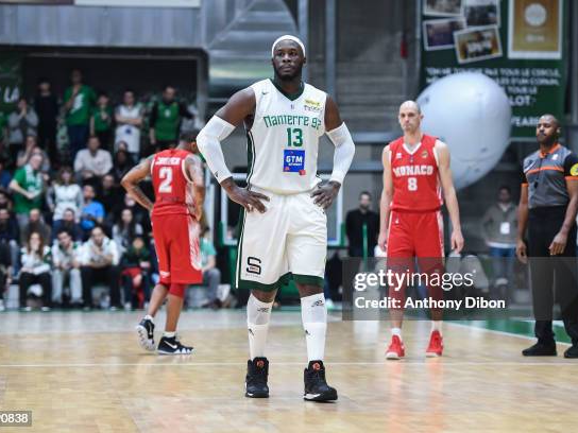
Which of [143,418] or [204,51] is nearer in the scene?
[143,418]

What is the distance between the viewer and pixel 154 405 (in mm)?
6735

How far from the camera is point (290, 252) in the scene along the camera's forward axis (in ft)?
23.8

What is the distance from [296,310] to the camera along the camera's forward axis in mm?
18376

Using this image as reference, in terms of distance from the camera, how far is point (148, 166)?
1074 centimetres

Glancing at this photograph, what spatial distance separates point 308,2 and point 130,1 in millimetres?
3758

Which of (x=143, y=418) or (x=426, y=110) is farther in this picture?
(x=426, y=110)

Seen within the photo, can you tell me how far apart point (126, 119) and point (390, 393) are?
14.5m

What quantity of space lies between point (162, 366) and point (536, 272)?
3445 mm

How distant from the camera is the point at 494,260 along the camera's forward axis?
19.6 m

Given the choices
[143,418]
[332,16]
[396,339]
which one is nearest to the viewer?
[143,418]

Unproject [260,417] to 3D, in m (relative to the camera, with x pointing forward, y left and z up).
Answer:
(6.32, 0.15, -1.07)

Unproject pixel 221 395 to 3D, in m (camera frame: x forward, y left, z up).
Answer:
(7.30, 0.41, -1.10)

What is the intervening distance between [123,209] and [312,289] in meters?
12.4

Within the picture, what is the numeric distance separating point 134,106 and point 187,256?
36.9ft

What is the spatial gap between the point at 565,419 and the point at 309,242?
1.85 m

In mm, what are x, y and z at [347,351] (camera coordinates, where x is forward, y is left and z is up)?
(10456, -518, -1191)

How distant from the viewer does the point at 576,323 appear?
10.2 m

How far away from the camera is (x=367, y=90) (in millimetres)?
22413

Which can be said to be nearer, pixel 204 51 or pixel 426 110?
pixel 426 110

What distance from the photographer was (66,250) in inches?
725

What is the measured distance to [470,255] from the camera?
2011 centimetres

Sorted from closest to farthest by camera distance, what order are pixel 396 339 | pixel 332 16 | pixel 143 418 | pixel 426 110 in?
pixel 143 418, pixel 396 339, pixel 426 110, pixel 332 16
